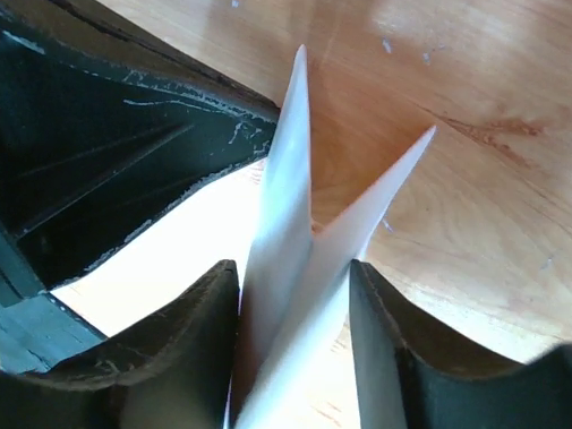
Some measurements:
Checking the spot at pixel [30, 336] against the spot at pixel [211, 371], the one with less depth is the spot at pixel [211, 371].
The real-world distance between the spot at pixel [30, 336] and the spot at pixel [483, 217] is approximately 0.304 m.
The camera sees the spot at pixel [468, 56] at a depth of 0.118 m.
The distance between the lens and the spot at pixel [219, 164] is 0.138 m.
